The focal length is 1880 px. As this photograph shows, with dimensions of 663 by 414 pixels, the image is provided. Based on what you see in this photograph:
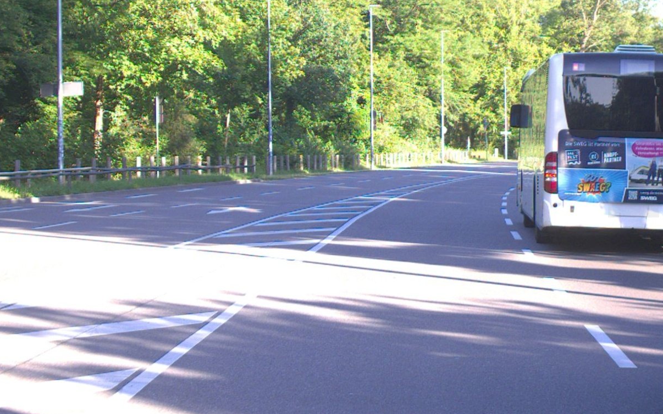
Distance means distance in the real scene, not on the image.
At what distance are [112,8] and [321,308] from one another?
50.4 meters

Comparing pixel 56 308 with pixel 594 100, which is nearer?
pixel 56 308

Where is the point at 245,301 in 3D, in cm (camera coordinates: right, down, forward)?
(-84, 92, 1842)

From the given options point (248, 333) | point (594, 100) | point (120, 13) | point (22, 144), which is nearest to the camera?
point (248, 333)

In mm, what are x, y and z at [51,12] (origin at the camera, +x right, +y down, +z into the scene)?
(-9438, -6512, 63478)

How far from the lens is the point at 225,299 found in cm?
1848

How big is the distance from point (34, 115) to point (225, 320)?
157 ft

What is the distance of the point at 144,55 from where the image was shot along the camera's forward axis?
69928mm

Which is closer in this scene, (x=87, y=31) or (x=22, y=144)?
(x=22, y=144)

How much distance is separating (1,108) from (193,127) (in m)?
15.7

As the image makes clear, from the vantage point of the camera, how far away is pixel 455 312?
58.3 ft

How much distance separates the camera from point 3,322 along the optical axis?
15.9 m

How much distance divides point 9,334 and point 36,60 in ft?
147

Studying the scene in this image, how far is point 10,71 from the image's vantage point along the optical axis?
57.7 m

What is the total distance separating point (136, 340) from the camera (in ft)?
48.1

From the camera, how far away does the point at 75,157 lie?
6474cm

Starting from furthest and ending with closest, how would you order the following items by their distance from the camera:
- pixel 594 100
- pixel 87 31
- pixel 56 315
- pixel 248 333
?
pixel 87 31 → pixel 594 100 → pixel 56 315 → pixel 248 333

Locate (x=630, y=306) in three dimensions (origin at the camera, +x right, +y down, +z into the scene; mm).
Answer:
(3019, 994, 19009)

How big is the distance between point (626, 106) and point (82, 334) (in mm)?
12751

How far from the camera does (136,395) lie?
1147 centimetres

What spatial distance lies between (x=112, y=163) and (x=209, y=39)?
18.6 feet

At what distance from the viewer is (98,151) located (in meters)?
65.3

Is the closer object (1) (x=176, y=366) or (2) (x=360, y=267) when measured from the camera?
(1) (x=176, y=366)
